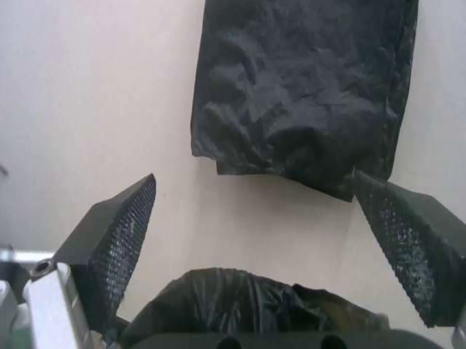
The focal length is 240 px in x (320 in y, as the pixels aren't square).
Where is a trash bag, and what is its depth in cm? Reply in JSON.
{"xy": [301, 88], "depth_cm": 37.4}
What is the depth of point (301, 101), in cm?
37.1
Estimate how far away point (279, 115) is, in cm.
37.5
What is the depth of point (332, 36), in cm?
36.3
